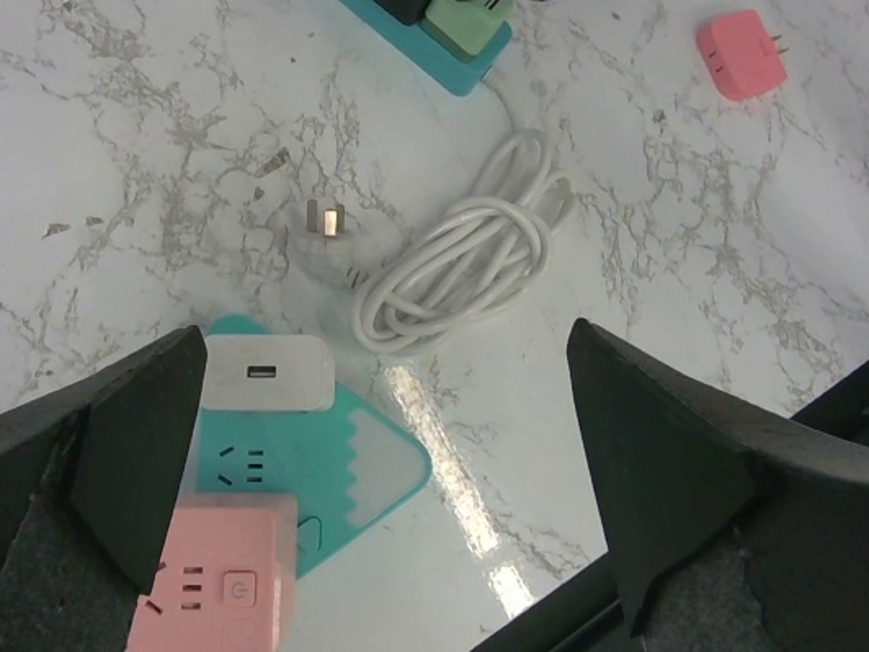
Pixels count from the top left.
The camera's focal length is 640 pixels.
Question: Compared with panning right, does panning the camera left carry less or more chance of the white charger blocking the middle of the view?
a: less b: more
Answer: b

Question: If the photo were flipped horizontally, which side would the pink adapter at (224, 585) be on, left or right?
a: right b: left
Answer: a

